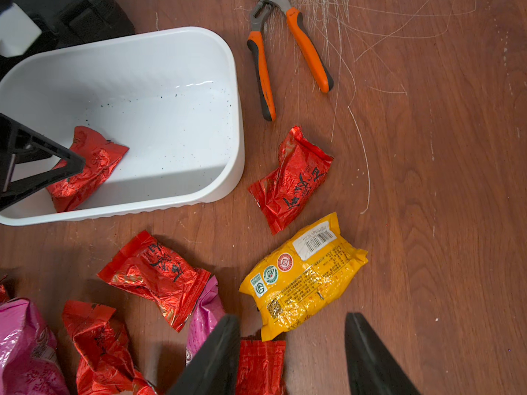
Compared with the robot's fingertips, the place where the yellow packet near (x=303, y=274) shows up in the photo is higher.
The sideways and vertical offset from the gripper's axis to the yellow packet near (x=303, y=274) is 7 millimeters right and 74 millimeters down.
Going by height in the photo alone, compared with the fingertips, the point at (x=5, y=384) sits lower.
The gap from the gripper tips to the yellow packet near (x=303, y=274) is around 129 millimeters.
